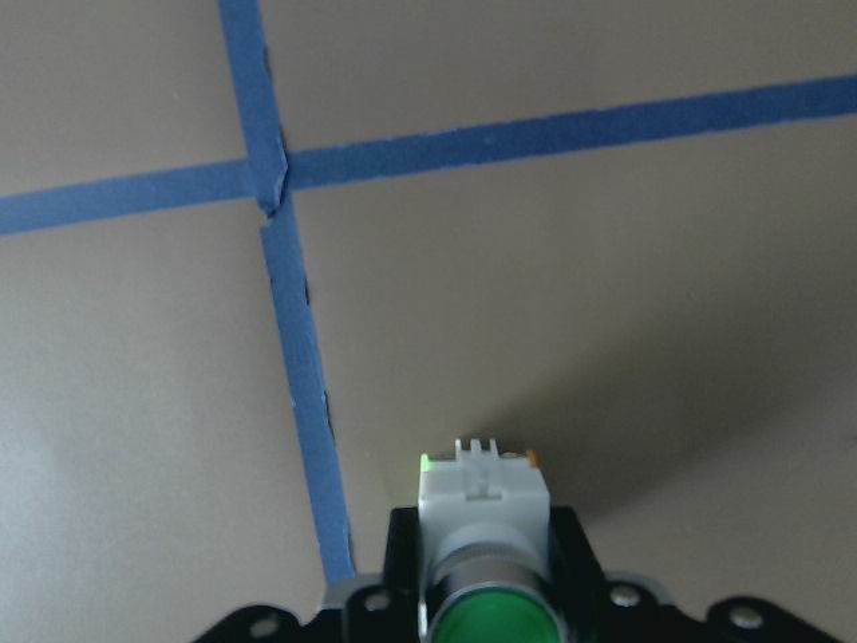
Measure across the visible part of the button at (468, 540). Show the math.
True span ≈ 2.9 cm
Opposite edges: (419, 540), (549, 540)
Apparent span = 549 − 419 = 130 px
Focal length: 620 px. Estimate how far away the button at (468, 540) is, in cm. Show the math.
Depth = focal length × true span ÷ apparent span = 620 × 2.9 ÷ 130 = 13.8 cm
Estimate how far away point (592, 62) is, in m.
0.157
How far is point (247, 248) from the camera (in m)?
0.166
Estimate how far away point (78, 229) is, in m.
0.166
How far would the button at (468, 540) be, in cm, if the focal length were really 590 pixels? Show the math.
Depth = focal length × true span ÷ apparent span = 590 × 2.9 ÷ 130 = 13.2 cm
